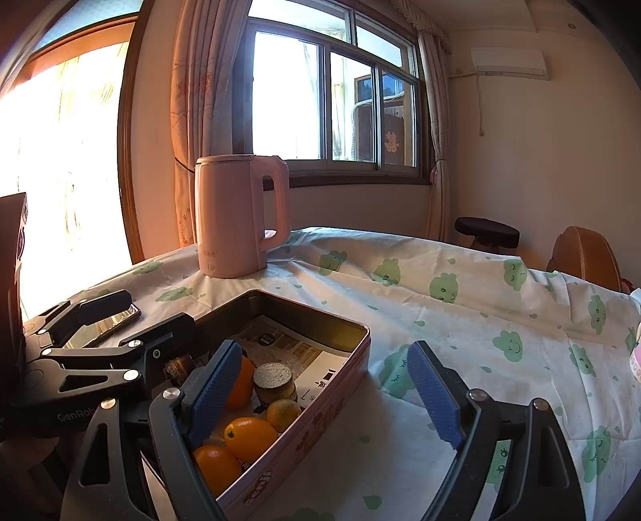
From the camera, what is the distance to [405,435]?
0.492 feet

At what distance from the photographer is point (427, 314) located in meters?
0.30

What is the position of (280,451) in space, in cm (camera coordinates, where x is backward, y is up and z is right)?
(-11.0, -9.7, -2.4)

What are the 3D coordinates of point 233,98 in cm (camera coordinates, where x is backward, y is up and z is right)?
(-87.7, 83.6, -42.1)

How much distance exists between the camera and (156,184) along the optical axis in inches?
31.62

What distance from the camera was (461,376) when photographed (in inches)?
7.66

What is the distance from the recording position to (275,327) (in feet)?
0.90

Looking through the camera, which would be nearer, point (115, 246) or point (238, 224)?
point (238, 224)

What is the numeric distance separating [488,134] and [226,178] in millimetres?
2486

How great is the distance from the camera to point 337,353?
23.7cm

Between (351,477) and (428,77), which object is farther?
(428,77)

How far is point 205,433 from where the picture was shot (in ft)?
0.21

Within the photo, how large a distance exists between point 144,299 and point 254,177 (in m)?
0.28

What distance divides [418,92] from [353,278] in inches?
91.05

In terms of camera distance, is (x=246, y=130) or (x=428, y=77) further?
(x=428, y=77)

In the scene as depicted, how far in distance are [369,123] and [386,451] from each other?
1.95 meters

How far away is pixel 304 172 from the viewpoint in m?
1.31

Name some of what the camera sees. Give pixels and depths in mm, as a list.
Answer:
- smaller oranges [250, 438]: 119 mm
